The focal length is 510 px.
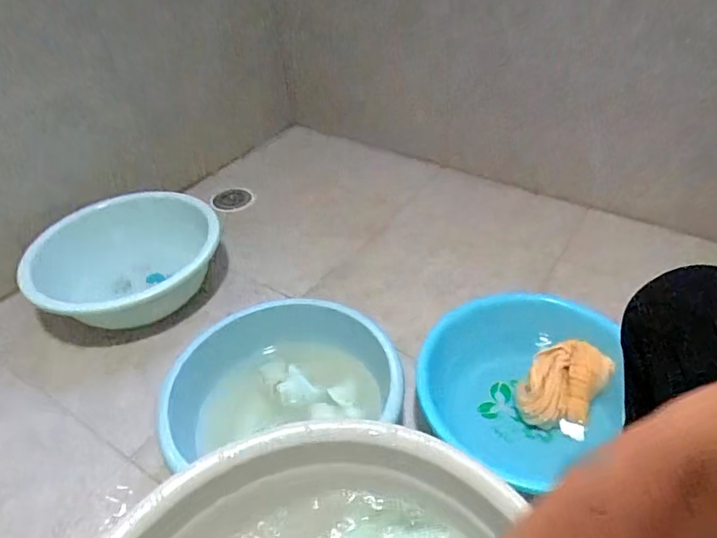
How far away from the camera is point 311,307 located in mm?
811

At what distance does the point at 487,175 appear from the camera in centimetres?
115.1

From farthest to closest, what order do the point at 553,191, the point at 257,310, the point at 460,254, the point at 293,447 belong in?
the point at 553,191, the point at 460,254, the point at 257,310, the point at 293,447

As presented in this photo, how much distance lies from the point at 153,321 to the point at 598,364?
0.764 m

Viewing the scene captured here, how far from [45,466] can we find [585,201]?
114.0cm

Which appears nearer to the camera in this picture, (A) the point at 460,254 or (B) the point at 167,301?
(B) the point at 167,301

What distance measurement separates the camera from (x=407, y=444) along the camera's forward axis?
0.388 meters

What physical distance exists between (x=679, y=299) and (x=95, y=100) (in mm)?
1147

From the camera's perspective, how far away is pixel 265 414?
2.439 ft

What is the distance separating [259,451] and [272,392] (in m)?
0.384

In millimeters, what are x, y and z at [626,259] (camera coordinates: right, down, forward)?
(553, -19, 1020)

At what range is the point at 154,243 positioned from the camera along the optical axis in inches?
40.00

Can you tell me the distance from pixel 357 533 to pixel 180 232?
0.769 metres

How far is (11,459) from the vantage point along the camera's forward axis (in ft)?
2.556

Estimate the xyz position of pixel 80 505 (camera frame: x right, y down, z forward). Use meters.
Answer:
(-0.385, 0.328, 0.733)

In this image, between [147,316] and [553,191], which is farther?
[553,191]

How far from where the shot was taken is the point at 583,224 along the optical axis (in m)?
1.085

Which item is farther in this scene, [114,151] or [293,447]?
[114,151]

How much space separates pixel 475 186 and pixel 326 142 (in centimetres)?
35.5

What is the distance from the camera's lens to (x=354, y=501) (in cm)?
41.1

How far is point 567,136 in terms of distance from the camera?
117.7 cm

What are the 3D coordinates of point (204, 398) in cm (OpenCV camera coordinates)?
(-21.5, 18.1, 72.8)

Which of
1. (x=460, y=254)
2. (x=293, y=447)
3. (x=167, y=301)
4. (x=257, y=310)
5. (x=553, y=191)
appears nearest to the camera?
(x=293, y=447)
